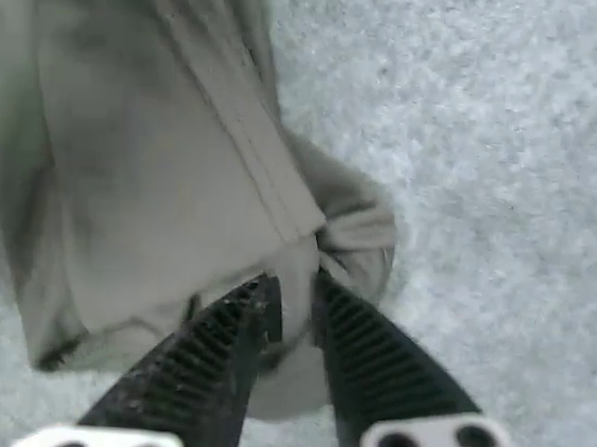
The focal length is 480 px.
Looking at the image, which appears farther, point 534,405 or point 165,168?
point 534,405

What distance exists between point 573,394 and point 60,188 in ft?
0.884

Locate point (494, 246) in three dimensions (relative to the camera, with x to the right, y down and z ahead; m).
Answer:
(0.094, 0.011, 0.231)

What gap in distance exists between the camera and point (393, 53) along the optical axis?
0.201 meters

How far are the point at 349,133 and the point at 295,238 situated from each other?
0.056 metres

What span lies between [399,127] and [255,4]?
0.079 meters

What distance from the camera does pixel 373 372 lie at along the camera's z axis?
95mm

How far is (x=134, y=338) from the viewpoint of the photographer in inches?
7.99

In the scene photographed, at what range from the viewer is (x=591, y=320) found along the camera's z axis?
241 millimetres

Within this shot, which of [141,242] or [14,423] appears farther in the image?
[14,423]

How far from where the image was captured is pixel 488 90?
0.680 feet

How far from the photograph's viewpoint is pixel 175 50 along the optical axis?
0.180 metres

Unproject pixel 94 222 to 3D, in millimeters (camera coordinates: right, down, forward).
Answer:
(-80, 0, 191)

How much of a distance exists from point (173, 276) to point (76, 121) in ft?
0.231

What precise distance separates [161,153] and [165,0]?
0.055 m

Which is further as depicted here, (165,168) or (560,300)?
(560,300)

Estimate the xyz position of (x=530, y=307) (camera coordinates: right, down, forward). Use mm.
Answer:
(115, 42, 239)

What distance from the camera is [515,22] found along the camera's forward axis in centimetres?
19.7

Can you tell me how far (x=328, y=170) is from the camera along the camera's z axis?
0.693 feet

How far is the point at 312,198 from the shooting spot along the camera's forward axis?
19.1 cm

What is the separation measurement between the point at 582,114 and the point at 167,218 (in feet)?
0.590
